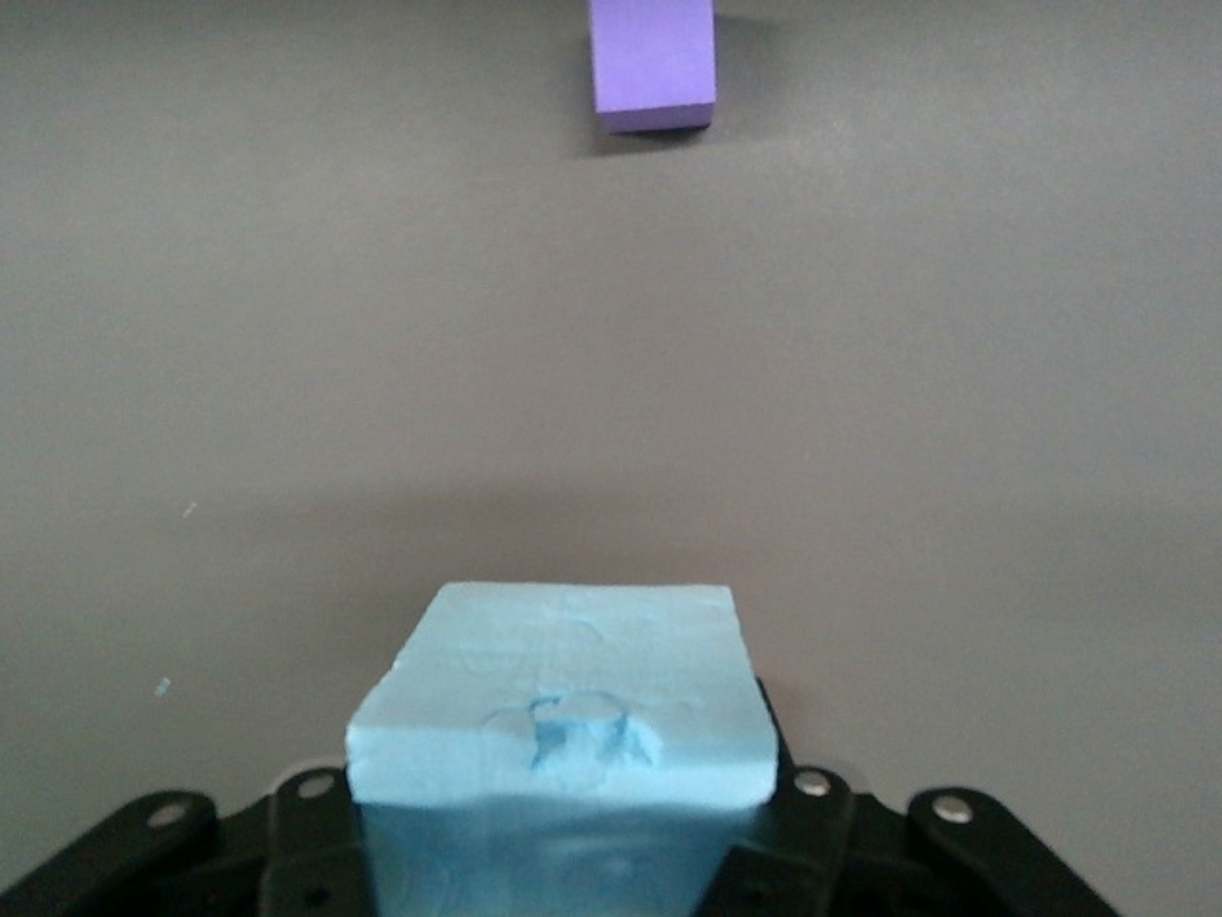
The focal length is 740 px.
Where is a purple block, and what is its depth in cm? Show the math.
Location: (655, 62)
Edge pixels: (594, 67), (714, 63)
Span in pixels = √((714 − 594)² + (67 − 63)²) = 120 px
Actual span ≈ 6.0 cm
Depth = focal length × actual span ÷ span in pixels = 740 × 6.0 ÷ 120 = 37.0 cm
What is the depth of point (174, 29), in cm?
43.9
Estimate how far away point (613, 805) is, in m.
0.098
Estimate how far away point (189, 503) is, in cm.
51.8
